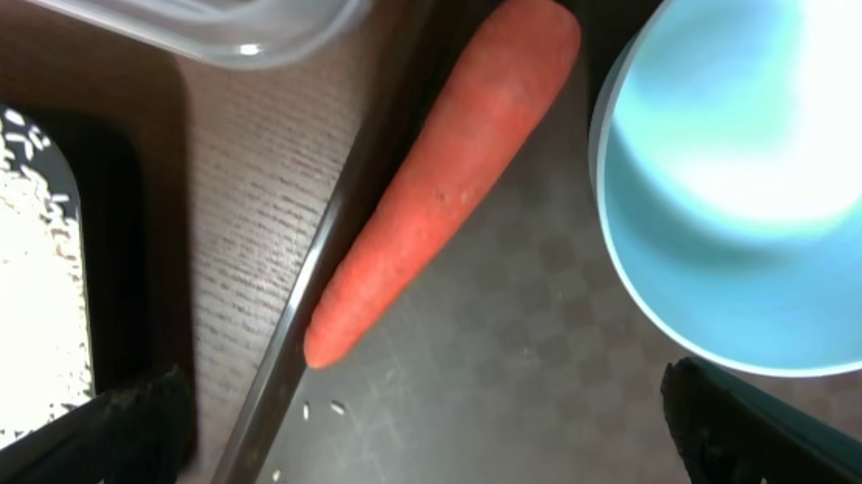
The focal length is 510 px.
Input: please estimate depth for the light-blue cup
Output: Approx. 16.5 centimeters.
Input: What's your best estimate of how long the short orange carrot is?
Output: Approx. 13.6 centimeters.
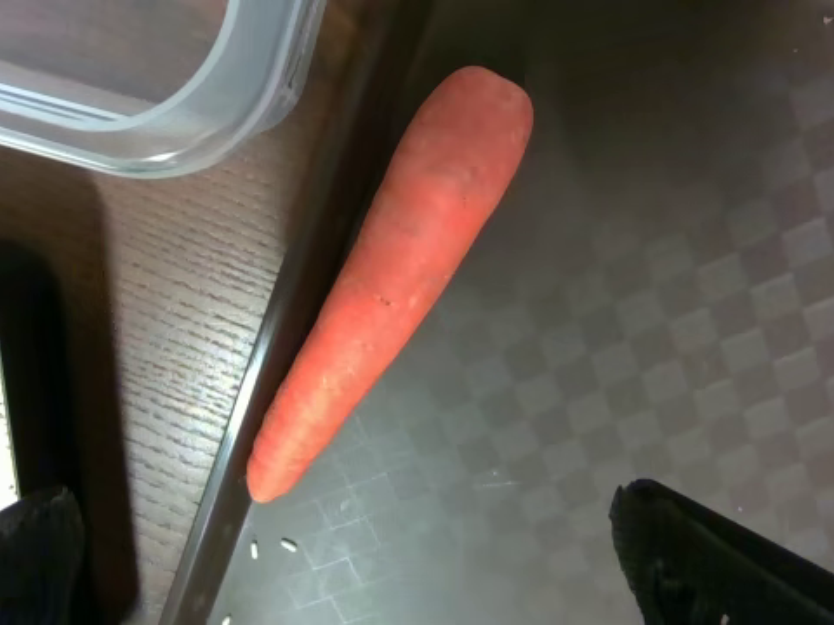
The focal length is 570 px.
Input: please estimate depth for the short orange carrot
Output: Approx. 13.5 centimeters.
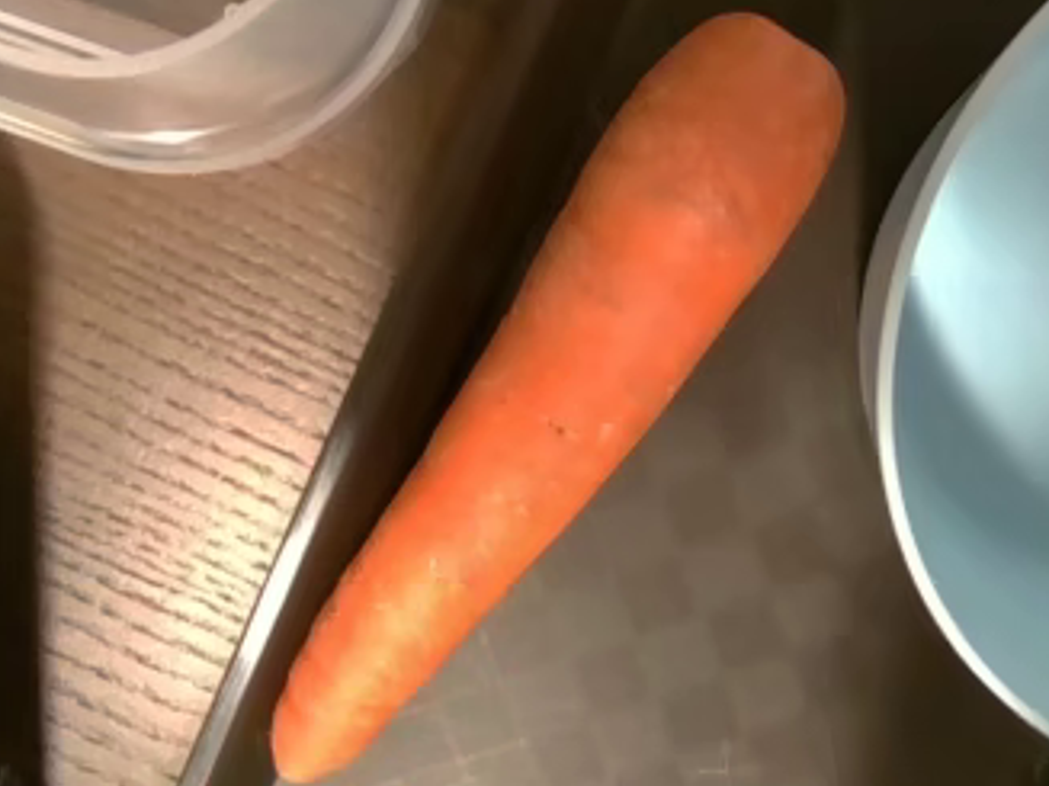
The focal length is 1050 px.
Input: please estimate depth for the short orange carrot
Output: Approx. 13.8 centimeters.
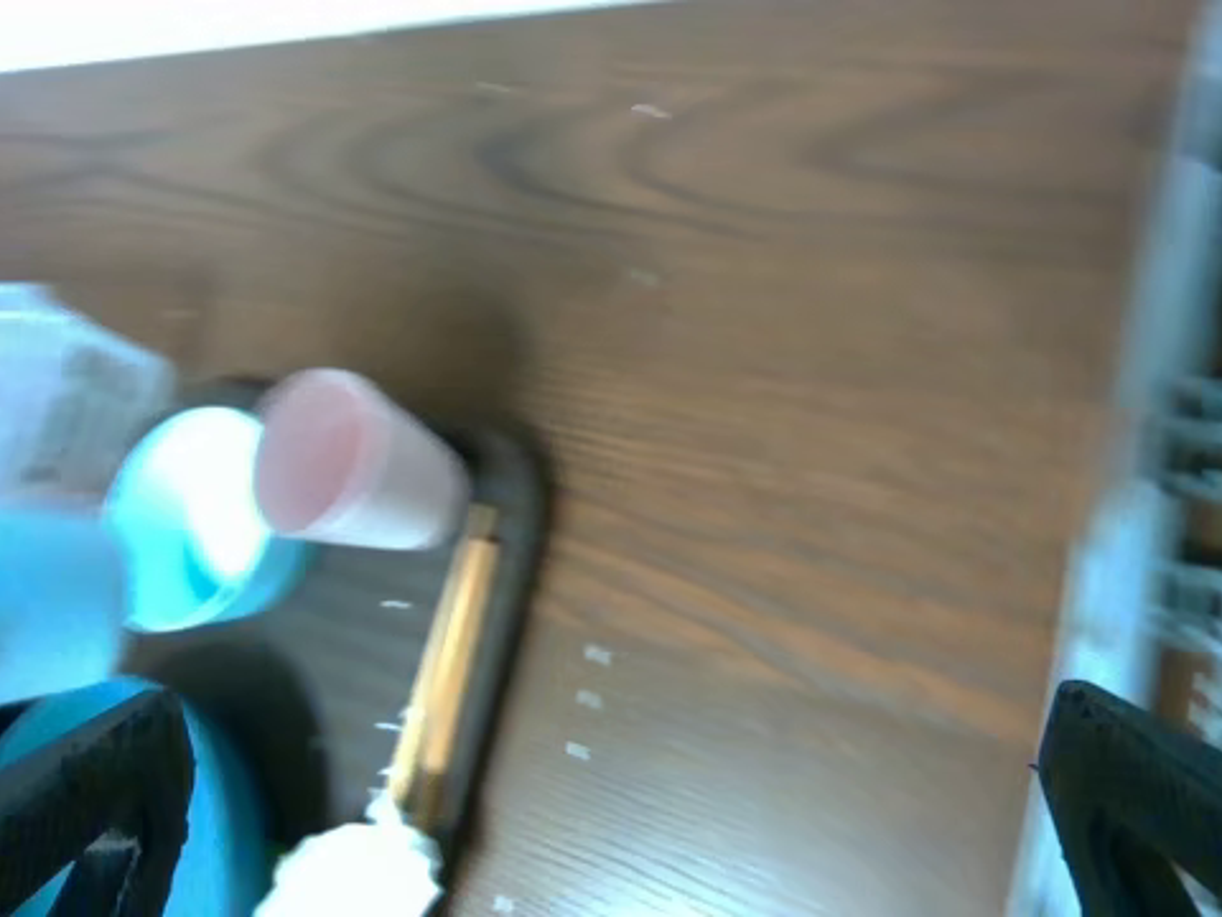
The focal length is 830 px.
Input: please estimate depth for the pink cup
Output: Approx. 36.3 centimeters.
